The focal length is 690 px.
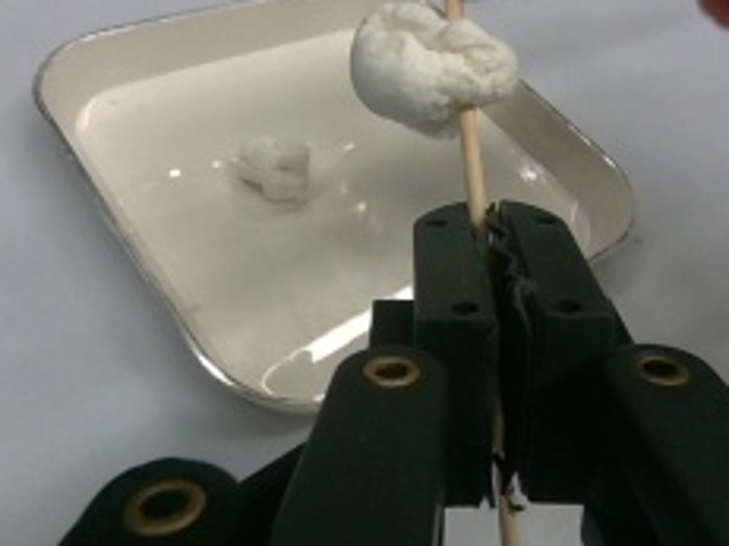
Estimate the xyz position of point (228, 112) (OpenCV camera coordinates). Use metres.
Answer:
(-0.046, -0.055, 0.237)

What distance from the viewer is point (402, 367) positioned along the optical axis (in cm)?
7.4

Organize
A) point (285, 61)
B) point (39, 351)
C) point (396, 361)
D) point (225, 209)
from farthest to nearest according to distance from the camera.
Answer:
point (285, 61) > point (225, 209) > point (39, 351) > point (396, 361)

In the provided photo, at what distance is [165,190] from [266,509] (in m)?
0.164

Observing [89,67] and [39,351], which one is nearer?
[39,351]

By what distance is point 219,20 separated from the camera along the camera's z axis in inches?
9.63

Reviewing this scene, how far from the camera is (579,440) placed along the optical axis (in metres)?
0.077

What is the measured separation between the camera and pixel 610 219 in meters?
0.224

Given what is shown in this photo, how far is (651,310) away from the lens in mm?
214

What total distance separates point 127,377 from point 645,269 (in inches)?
6.41

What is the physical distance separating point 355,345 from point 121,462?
0.063m

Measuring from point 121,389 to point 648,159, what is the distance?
0.206m

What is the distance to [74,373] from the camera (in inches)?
6.88

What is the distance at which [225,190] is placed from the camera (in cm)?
21.5

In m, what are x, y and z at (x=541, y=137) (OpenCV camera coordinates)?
(0.064, -0.049, 0.243)

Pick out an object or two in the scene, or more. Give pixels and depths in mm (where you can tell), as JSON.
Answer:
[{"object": "marshmallow", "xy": [433, 64]}, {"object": "tray", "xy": [130, 67], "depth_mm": 234}, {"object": "wooden skewer", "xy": [468, 162]}]

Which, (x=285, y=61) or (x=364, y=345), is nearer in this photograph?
(x=364, y=345)

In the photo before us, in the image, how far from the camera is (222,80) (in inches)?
9.68
